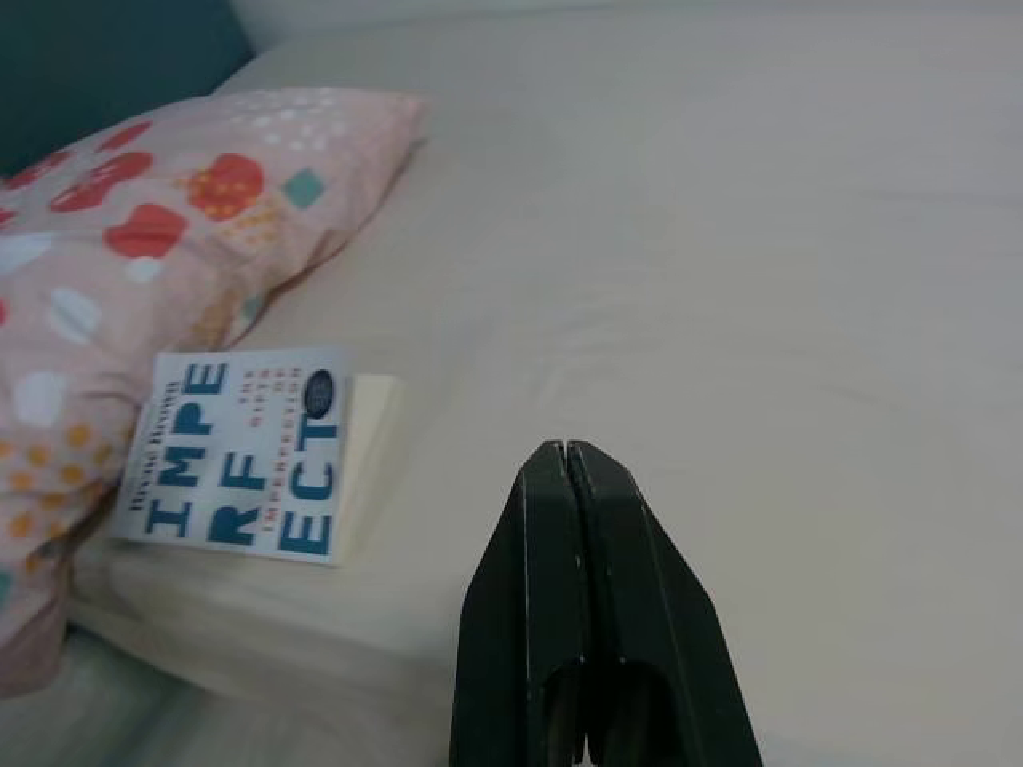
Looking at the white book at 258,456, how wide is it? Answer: About 141 mm
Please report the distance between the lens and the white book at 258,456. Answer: About 453 mm
